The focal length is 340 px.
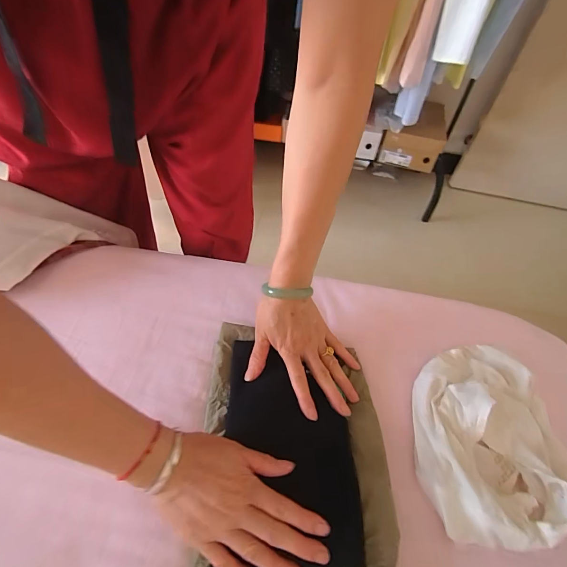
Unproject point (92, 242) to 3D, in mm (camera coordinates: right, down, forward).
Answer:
(-305, -63, 554)

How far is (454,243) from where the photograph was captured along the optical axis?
2.08 m

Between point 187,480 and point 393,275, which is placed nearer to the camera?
point 187,480

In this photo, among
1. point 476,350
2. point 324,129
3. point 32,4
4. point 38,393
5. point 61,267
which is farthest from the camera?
point 61,267

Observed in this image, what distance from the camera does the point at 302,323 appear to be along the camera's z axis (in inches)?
16.62

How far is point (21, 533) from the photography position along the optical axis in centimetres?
30.3

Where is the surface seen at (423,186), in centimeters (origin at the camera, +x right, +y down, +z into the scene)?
(56.2, -38.4, 140.2)

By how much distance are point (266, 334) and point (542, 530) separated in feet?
1.11

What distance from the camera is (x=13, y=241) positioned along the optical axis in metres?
0.48

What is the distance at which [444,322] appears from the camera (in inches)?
20.21

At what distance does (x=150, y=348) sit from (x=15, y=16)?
0.37 m

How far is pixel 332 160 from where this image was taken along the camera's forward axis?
1.140 feet

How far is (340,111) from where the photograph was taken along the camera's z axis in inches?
12.63

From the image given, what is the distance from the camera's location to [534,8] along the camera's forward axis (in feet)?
3.64

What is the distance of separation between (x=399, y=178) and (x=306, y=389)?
4.391 feet

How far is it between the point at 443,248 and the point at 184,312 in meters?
2.00

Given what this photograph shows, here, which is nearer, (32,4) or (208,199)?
(32,4)

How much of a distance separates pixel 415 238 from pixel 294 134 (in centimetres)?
197.9

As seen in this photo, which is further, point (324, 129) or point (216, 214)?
point (216, 214)

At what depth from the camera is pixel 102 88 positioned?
17.46 inches

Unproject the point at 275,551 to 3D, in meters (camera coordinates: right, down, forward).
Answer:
(-0.007, 0.238, 0.284)

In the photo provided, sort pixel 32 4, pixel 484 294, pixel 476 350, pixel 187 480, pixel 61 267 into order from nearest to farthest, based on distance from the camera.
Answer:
pixel 187 480
pixel 32 4
pixel 476 350
pixel 61 267
pixel 484 294

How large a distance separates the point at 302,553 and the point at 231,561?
0.209 feet
